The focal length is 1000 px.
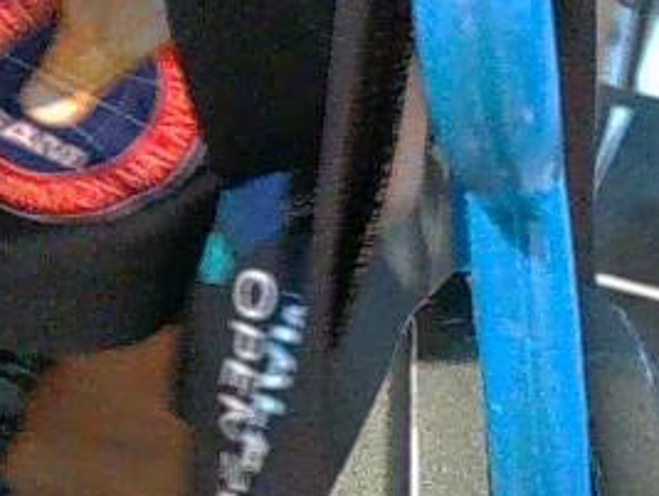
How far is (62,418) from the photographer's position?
0.611m

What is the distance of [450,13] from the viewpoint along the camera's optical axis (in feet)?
0.193

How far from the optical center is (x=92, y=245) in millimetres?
360

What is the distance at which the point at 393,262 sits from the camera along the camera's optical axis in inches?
4.88

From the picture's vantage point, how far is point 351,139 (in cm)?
11.5

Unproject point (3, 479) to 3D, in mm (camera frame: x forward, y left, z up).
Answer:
(566, 173, -123)

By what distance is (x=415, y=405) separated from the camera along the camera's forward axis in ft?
0.256

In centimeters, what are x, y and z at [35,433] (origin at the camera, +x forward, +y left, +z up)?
(60.0, 16.6, -10.4)

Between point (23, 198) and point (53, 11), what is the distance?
0.218ft

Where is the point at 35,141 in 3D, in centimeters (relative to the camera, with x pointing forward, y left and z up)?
(35.9, 10.2, 3.8)

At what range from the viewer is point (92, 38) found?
1.143 feet

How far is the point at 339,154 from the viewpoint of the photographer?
0.117m

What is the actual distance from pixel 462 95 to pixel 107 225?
0.310m

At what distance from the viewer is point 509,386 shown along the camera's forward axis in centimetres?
6.4
